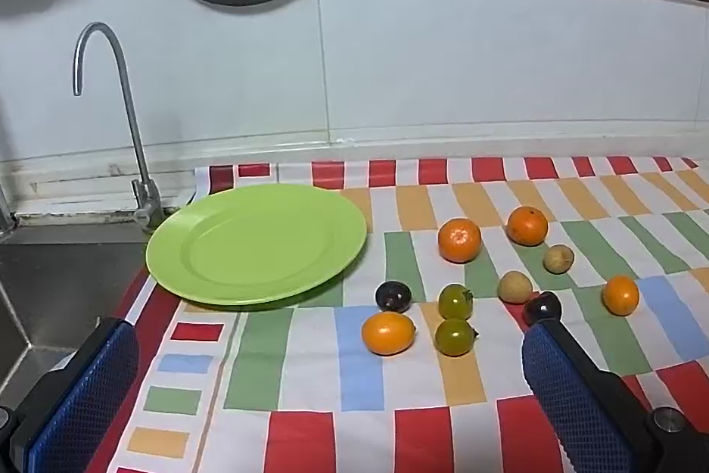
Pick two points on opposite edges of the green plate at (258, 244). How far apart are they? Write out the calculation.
Actual size ≈ 21.7 cm
Edge pixels: (146, 262), (366, 227)
Size in pixels = sqrt((366 - 146)^2 + (262 - 227)^2) = 223 px
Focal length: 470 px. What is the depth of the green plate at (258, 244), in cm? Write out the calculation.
Distance = focal length * actual size / size in pixels = 470 * 21.7 / 223 = 45.7 cm
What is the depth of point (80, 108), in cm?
58.4
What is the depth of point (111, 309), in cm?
56.4
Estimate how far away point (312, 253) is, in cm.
43.9
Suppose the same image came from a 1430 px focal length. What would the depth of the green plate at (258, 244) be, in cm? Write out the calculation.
Distance = focal length * actual size / size in pixels = 1430 * 21.7 / 223 = 139.2 cm
